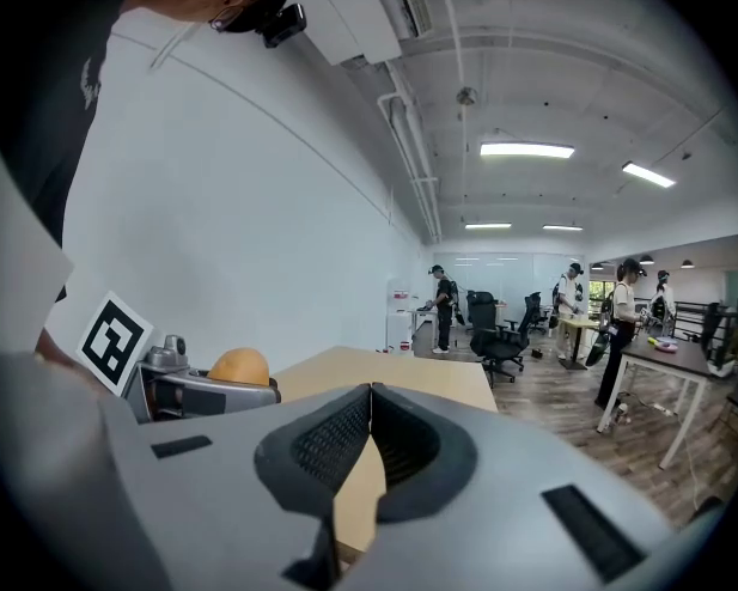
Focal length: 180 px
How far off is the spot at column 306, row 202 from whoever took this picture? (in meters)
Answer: Roughly 0.981 m.
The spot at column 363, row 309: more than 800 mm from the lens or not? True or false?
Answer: True.
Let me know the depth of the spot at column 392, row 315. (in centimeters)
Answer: Roughly 224.6 cm.
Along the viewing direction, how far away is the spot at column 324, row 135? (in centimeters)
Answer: Roughly 103.7 cm.
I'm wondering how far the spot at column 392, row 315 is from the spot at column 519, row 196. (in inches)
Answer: Roughly 179.1 in.
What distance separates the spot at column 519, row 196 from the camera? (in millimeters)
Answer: Roughly 3387 mm.
